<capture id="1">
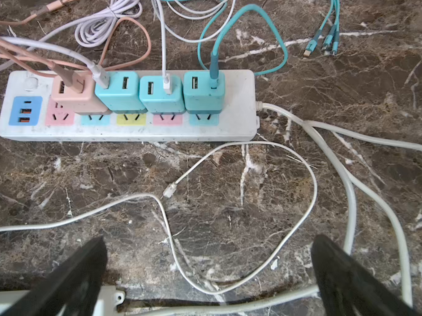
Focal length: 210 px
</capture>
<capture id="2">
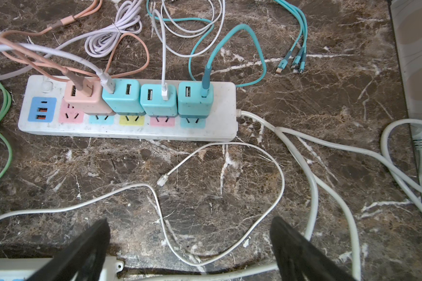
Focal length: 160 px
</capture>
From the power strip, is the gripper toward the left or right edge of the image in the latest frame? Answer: Right.
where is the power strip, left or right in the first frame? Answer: Left.
